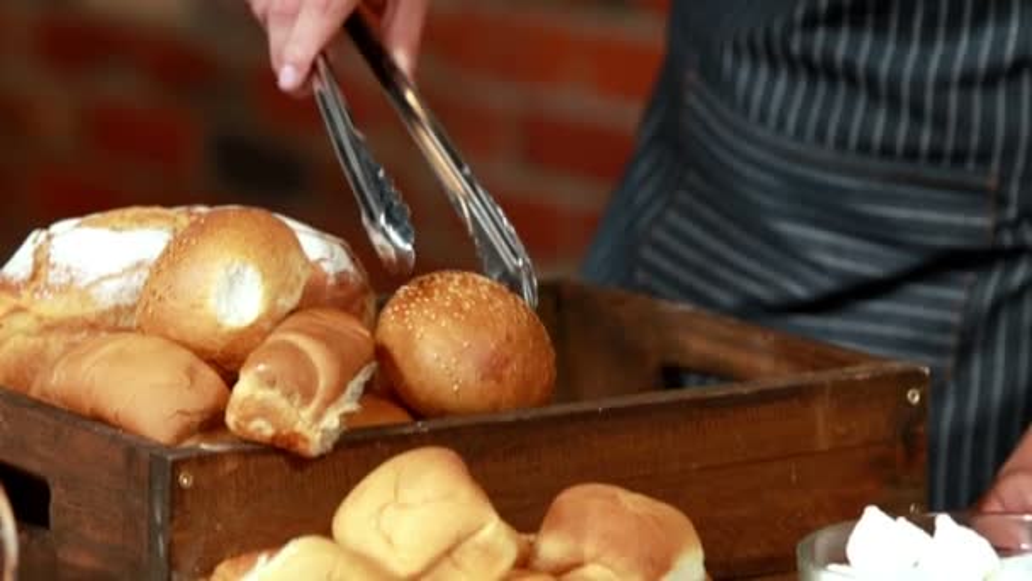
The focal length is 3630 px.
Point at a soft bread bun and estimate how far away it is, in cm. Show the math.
Position in the image: (136, 386)
Edge pixels: (39, 374), (224, 401)
Apparent size = √((224 − 39)² + (401 − 374)²) = 187 px
Physical size ≈ 9.4 cm
Depth = focal length × physical size / apparent size = 3630 × 9.4 / 187 = 182.5 cm
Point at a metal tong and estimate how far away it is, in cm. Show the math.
Position in the image: (450, 170)
Edge pixels: (352, 14), (535, 303)
Apparent size = √((535 − 352)² + (303 − 14)²) = 342 px
Physical size ≈ 19.4 cm
Depth = focal length × physical size / apparent size = 3630 × 19.4 / 342 = 205.9 cm
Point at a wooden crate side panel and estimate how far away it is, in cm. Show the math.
Position in the image: (667, 338)
Edge pixels: (555, 335), (874, 359)
Apparent size = √((874 − 555)² + (359 − 335)²) = 320 px
Physical size ≈ 19.3 cm
Depth = focal length × physical size / apparent size = 3630 × 19.3 / 320 = 218.9 cm
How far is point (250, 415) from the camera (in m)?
1.773
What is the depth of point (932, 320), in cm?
238.2
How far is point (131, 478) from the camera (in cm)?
177.5
